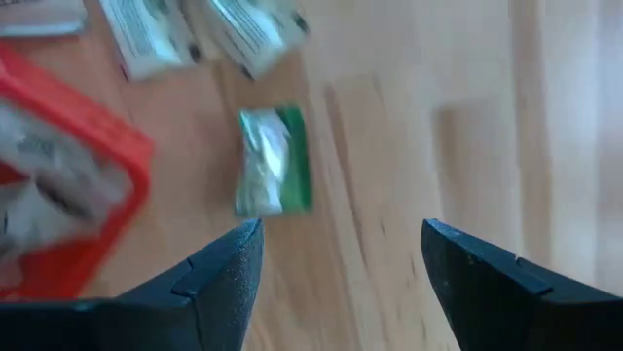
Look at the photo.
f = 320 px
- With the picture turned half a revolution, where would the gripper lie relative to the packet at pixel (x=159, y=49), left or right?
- left
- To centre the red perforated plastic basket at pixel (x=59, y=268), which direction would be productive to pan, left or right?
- left
